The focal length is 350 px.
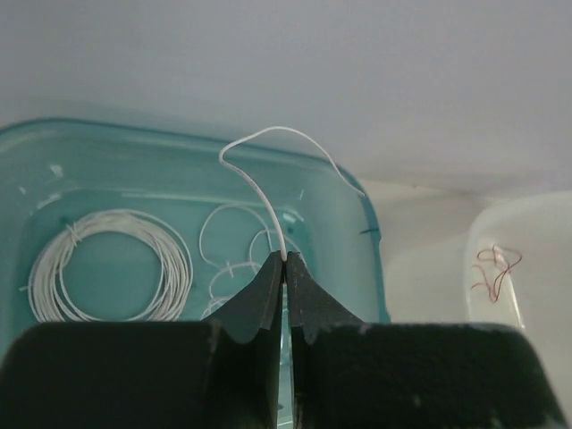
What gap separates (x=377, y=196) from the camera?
0.51 meters

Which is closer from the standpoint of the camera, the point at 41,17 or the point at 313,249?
the point at 41,17

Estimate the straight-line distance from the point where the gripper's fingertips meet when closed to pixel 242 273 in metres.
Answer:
0.24

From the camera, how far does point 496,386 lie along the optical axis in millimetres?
30

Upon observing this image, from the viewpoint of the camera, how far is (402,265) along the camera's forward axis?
49.2 cm

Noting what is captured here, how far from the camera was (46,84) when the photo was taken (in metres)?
0.25

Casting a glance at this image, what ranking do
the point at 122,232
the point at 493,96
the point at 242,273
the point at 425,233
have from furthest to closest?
the point at 425,233
the point at 242,273
the point at 122,232
the point at 493,96

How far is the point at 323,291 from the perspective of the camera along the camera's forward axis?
100mm

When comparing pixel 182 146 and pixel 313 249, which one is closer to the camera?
pixel 182 146

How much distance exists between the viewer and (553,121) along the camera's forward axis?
1.171ft

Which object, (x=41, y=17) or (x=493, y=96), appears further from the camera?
(x=493, y=96)

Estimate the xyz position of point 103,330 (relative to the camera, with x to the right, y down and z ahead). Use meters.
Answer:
(-0.018, 0.011, 0.034)

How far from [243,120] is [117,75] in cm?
10.8

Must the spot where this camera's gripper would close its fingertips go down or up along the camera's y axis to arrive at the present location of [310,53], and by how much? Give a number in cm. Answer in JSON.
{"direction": "up", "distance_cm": 12.9}

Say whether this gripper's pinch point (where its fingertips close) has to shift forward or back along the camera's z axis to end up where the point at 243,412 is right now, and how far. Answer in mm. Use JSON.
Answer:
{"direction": "back", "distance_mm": 98}

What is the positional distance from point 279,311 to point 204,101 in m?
0.23

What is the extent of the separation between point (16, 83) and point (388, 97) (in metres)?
0.28

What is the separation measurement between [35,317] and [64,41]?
0.713 feet

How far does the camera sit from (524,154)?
44.2 centimetres

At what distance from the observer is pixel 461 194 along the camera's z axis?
58.7 centimetres

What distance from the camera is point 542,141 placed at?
40.5 centimetres

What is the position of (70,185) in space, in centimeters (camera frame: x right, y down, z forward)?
(-19.5, -3.1, 31.2)

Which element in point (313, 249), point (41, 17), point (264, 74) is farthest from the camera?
point (313, 249)

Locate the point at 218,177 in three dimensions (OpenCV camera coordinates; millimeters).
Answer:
(-73, -45, 369)

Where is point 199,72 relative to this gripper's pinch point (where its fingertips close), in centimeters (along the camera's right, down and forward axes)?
(-6.1, -12.1, 9.7)

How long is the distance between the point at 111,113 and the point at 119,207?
92 mm

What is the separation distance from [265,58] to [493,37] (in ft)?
0.50
